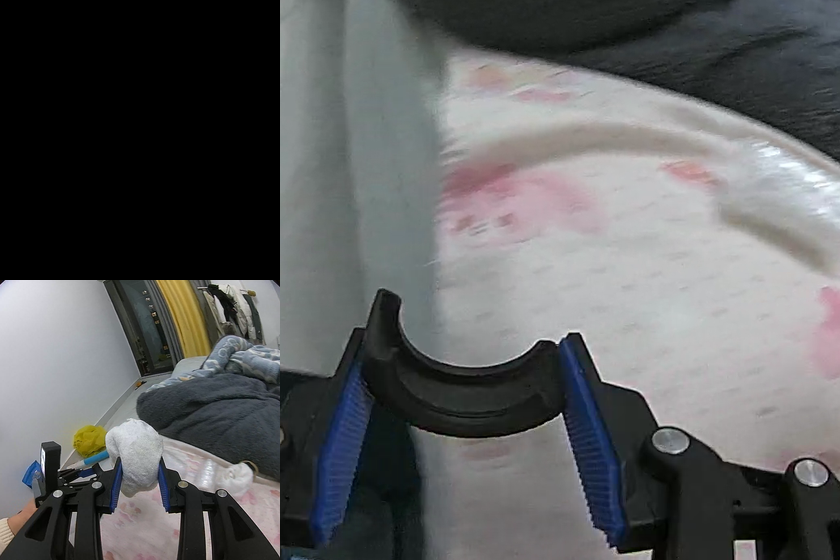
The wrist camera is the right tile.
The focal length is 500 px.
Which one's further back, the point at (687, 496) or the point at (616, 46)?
The point at (616, 46).
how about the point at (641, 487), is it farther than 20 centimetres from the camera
No.
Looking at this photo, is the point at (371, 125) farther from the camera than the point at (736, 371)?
Yes.
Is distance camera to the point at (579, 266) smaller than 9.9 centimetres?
No.
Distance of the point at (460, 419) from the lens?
Roughly 11.1 centimetres.
